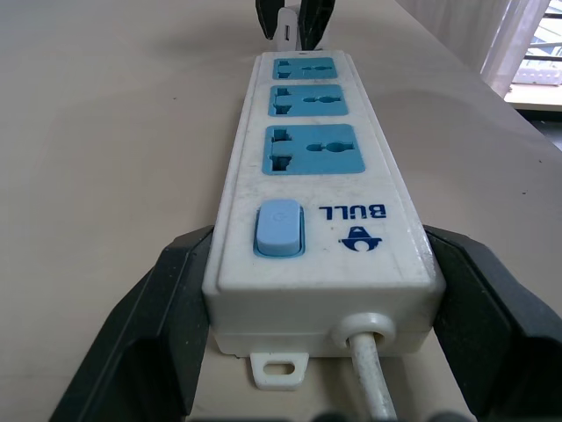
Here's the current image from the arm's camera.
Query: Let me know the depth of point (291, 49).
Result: 250 millimetres.
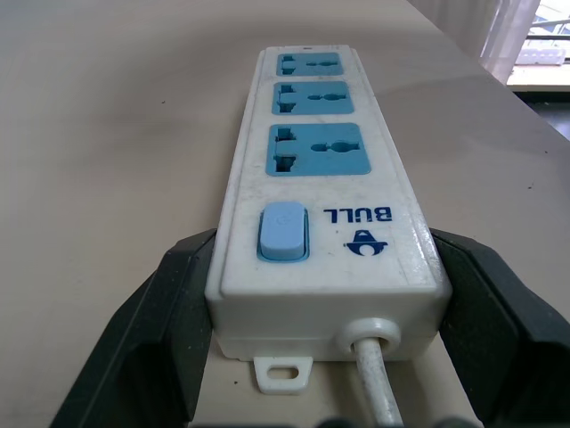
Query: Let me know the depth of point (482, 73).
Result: 254 millimetres.
